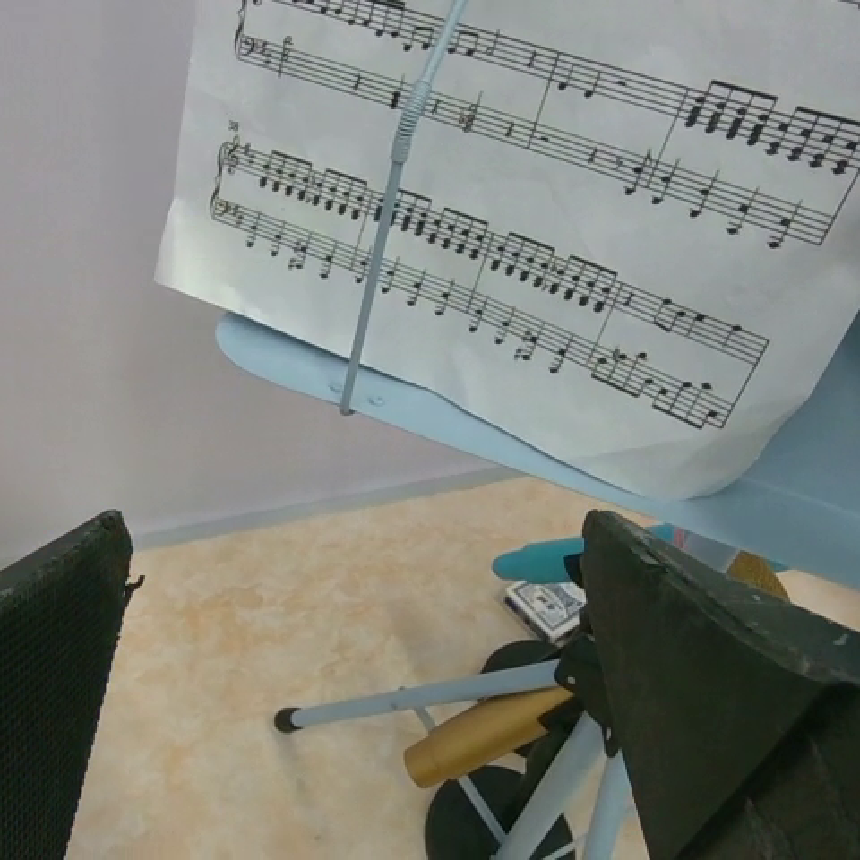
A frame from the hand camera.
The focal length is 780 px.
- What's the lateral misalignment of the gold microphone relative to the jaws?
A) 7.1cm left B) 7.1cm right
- B
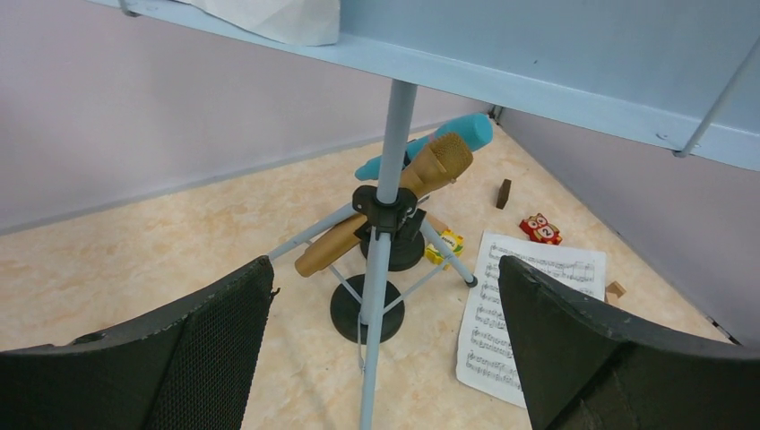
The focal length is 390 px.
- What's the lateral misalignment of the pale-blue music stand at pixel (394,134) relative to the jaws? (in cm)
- 0.6cm right
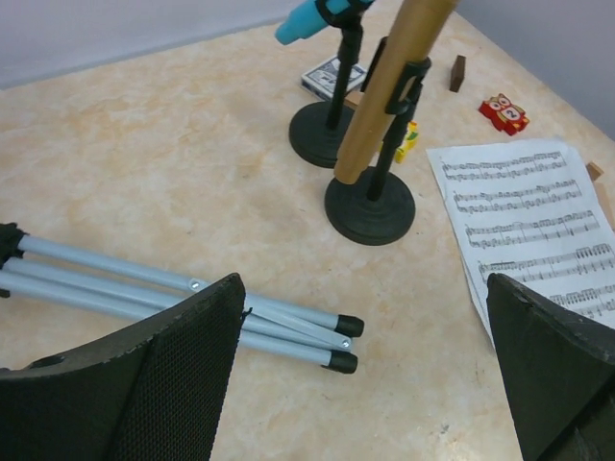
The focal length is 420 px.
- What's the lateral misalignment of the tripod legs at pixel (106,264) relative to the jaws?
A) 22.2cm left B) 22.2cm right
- A
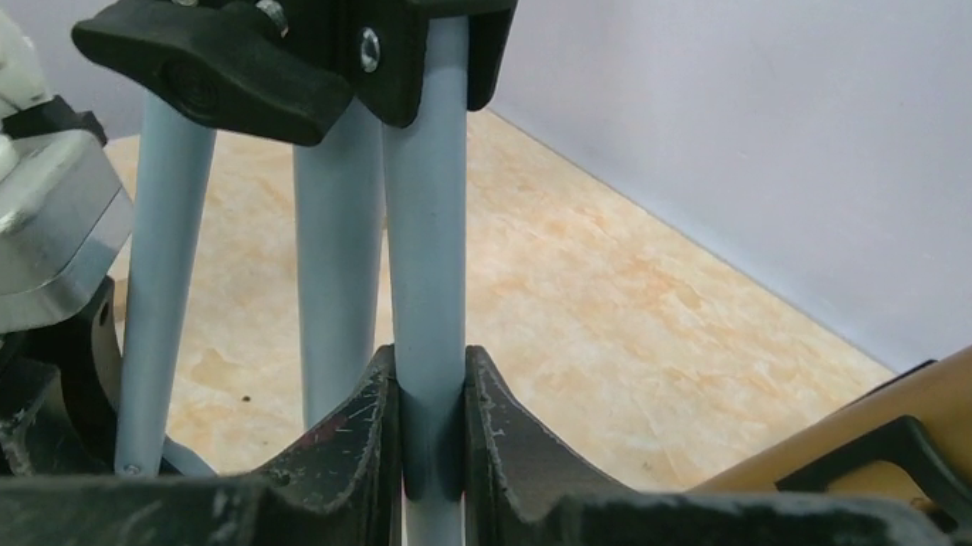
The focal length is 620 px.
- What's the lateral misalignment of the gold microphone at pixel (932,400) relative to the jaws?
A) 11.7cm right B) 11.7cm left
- A
